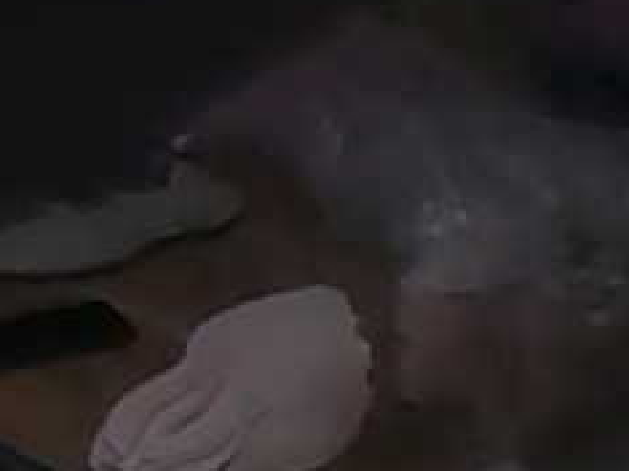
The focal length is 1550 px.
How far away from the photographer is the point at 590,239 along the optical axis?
1287 millimetres

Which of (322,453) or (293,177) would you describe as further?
(293,177)

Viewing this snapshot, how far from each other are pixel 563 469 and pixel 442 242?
0.699 feet

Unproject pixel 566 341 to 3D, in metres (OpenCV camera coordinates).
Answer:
(0.203, 0.085, 1.246)

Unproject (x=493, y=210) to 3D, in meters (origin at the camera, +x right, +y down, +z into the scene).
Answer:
(0.149, -0.021, 1.290)

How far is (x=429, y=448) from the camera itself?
127.1 centimetres

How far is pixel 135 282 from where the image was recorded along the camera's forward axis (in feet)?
4.655

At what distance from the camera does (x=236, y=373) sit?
3.698 ft

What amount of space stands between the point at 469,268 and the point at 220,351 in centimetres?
22.3

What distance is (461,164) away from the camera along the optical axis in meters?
1.321

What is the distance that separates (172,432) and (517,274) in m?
0.349

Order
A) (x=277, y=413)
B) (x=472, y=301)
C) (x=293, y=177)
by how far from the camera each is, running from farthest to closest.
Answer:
(x=293, y=177) > (x=472, y=301) > (x=277, y=413)

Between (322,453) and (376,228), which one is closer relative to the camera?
(322,453)

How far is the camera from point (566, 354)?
124.4 cm

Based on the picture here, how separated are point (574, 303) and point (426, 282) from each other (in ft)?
0.399

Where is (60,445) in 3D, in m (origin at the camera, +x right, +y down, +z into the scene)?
(-0.196, 0.163, 1.202)

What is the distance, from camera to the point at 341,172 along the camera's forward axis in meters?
1.520

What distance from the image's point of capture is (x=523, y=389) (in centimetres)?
125.5

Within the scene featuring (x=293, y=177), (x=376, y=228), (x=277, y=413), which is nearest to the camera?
(x=277, y=413)

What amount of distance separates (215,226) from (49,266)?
180mm

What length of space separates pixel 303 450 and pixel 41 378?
0.243 metres

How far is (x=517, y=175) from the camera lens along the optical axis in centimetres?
136.9
